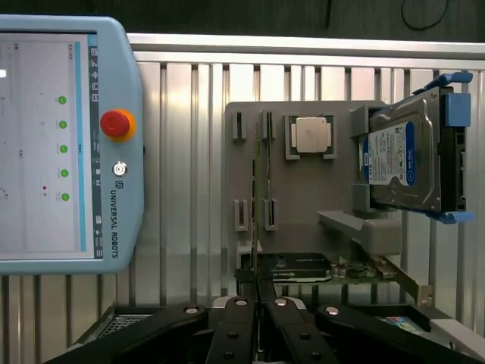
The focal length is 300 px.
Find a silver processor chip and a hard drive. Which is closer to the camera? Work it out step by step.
Silver processor chip: pixel (311, 135), depth ≈ 36.6 cm
Hard drive: pixel (398, 163), depth ≈ 28.9 cm
Compare the depths: 28.9 < 36.6
Answer: hard drive
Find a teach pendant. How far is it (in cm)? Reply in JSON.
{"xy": [68, 144], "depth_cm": 34.3}
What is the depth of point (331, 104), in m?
0.38
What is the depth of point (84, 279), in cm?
38.2
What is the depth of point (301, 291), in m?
0.39
